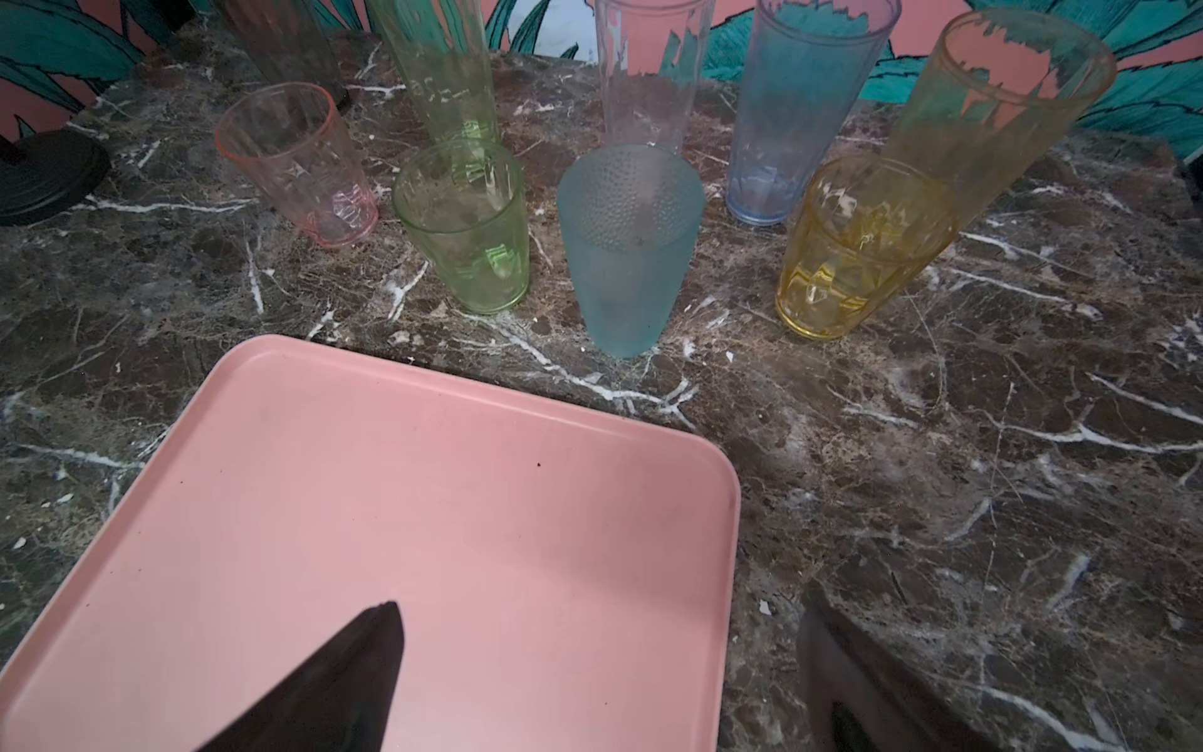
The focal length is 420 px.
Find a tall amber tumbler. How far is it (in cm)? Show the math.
Location: (1017, 71)
Edge pixels: (936, 45), (1046, 149)
Size in pixels = sqrt((1046 - 936)^2 + (149 - 45)^2) = 151 px
Real size: about 8.1 cm
Distance from the camera = focal length * real size / size in pixels = 420 * 8.1 / 151 = 22.5 cm
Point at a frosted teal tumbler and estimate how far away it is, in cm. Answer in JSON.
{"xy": [628, 257], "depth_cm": 21.6}
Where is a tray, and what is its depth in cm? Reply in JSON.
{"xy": [344, 481], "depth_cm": 28.1}
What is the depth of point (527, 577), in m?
0.253
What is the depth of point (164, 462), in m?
0.286
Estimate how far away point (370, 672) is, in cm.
8.4
